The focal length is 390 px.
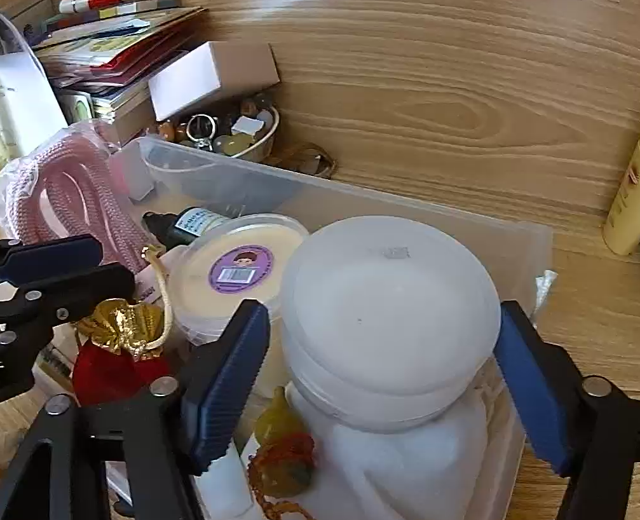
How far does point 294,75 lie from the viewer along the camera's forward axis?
28.0cm

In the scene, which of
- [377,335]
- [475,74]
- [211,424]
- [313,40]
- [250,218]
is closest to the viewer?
[211,424]

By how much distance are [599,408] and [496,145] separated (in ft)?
0.768

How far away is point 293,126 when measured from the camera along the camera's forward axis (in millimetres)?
311

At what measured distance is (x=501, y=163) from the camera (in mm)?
263

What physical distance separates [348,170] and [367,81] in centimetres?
7.9

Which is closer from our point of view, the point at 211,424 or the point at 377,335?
the point at 211,424

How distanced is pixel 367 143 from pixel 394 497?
258 mm

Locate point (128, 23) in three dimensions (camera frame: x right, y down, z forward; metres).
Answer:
(-0.147, -0.162, 0.223)

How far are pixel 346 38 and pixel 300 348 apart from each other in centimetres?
22.9

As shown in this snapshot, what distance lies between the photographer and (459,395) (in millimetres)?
103

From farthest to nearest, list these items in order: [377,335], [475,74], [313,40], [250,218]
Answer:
[313,40] → [475,74] → [250,218] → [377,335]

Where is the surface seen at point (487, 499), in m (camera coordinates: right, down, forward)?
(0.041, 0.066, 0.084)

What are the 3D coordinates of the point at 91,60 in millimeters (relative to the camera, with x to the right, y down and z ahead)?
(-158, -123, 203)

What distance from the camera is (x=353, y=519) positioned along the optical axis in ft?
0.288

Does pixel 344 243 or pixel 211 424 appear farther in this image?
pixel 344 243

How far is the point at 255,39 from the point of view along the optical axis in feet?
0.886

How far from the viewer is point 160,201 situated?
27.7 cm

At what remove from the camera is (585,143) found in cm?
22.2

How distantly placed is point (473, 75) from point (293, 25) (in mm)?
136

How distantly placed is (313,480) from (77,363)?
0.110 m

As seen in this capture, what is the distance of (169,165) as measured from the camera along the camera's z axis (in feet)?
0.796

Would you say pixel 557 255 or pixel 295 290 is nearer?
pixel 295 290
